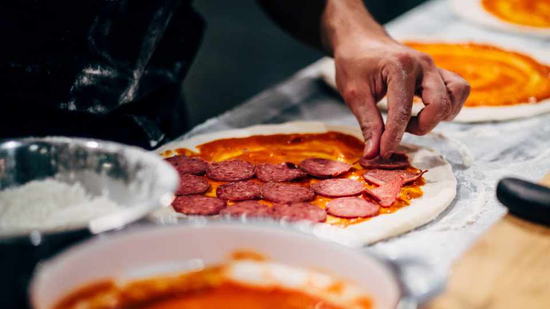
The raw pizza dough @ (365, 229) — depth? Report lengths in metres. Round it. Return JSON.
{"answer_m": 0.94}
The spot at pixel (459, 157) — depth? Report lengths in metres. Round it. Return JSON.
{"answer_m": 1.12}
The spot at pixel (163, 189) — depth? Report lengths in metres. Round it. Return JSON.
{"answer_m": 0.74}
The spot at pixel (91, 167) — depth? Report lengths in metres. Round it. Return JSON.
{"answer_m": 0.81}
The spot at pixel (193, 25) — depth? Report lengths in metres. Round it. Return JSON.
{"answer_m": 1.21}
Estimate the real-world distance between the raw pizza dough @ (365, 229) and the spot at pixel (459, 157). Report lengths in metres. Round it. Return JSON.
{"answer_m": 0.22}
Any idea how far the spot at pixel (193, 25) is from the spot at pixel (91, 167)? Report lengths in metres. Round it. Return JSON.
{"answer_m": 0.43}
